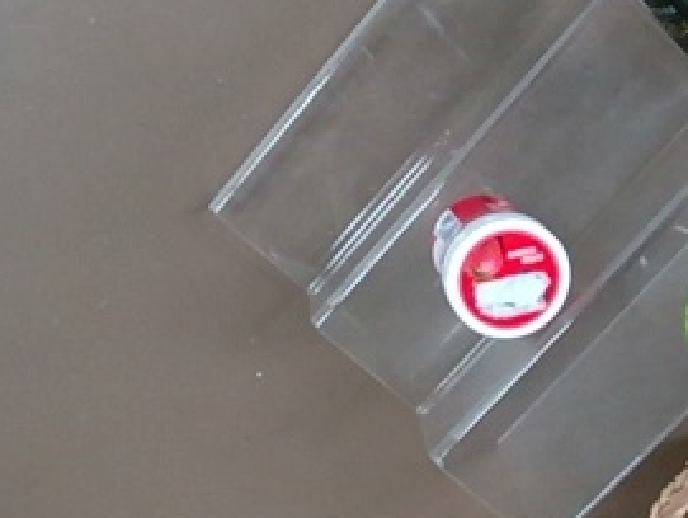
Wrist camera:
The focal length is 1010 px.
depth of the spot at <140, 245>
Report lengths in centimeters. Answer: About 59.0 centimeters.
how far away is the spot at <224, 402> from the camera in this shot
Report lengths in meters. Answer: That's 0.612 meters.
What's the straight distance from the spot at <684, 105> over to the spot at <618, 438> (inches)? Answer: Roughly 7.8 inches in a straight line.
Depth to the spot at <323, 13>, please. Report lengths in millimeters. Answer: Close to 563 millimeters.
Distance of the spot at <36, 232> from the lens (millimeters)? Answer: I'd estimate 587 millimeters.
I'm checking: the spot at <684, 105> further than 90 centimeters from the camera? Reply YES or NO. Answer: NO.
